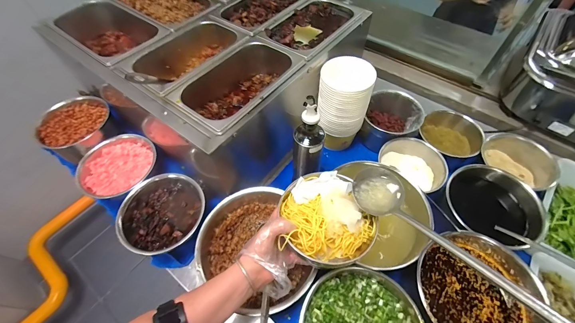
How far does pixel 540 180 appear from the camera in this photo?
61.2cm

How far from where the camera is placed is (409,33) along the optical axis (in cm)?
104.4

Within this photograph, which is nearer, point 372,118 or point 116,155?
point 116,155

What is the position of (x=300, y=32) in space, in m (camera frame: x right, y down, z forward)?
(0.031, -0.304, 0.609)

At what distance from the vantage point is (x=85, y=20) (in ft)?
2.338

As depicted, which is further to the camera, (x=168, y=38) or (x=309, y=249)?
(x=168, y=38)

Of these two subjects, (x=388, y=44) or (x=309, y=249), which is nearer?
(x=309, y=249)

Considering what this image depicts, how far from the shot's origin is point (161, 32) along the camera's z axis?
638 millimetres

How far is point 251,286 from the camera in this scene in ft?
1.203

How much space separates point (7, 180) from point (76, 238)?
42.1cm

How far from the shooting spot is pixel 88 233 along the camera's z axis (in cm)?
127.4

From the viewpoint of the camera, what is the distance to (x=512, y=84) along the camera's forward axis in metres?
0.736

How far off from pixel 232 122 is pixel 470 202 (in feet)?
1.791

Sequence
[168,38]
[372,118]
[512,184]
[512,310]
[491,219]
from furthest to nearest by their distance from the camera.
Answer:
[372,118] → [168,38] → [491,219] → [512,184] → [512,310]

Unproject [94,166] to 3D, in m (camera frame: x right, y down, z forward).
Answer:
(-0.466, 0.011, 0.622)

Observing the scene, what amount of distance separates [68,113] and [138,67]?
28.4 cm

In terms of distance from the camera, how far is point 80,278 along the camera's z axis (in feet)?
3.794

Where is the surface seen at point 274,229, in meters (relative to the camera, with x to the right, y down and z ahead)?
(-0.018, 0.100, 0.375)

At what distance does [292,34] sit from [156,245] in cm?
55.7

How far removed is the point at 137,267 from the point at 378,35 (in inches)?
59.34

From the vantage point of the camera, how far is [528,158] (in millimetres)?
636

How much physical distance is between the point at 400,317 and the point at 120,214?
572 mm

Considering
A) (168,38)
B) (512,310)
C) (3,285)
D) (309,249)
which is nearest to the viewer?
(309,249)
